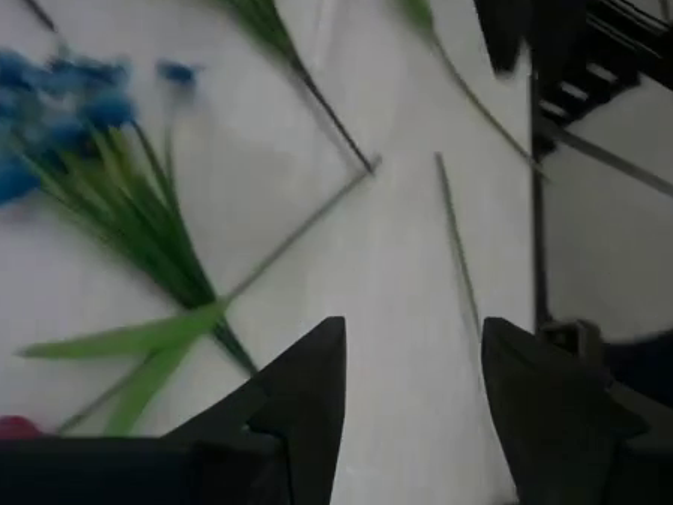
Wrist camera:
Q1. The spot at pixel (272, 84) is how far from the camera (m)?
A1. I'd say 0.38 m.

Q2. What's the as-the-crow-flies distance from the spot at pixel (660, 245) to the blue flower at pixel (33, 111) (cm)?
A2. Around 216 cm.

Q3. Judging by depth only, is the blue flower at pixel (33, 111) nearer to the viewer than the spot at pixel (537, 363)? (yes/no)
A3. No

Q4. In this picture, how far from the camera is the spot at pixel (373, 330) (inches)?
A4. It's about 14 in away.

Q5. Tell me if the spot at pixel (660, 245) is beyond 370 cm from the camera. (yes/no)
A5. No

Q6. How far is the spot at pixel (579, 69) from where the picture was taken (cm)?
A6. That's 64 cm.

